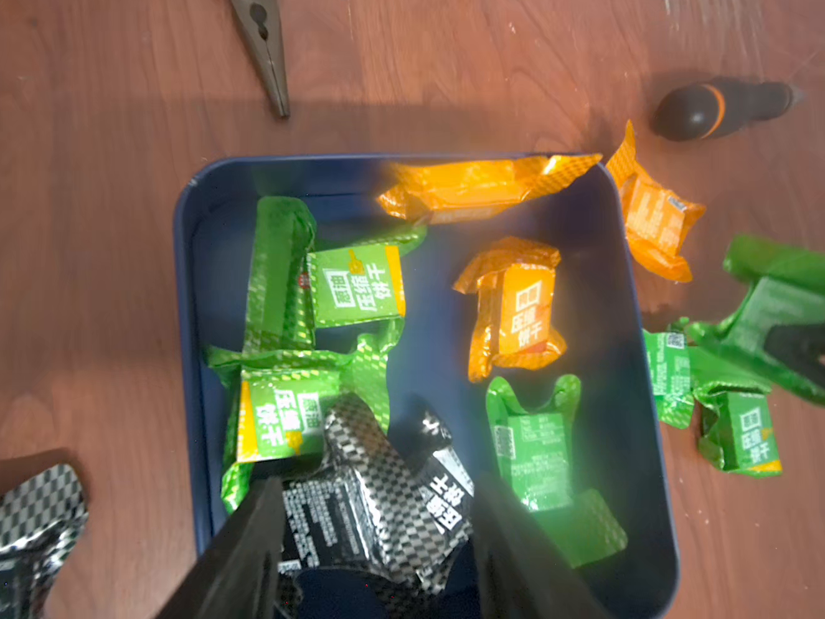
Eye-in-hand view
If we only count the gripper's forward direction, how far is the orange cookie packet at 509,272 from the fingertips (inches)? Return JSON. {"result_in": 4.4}
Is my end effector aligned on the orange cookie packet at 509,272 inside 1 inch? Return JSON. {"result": false}
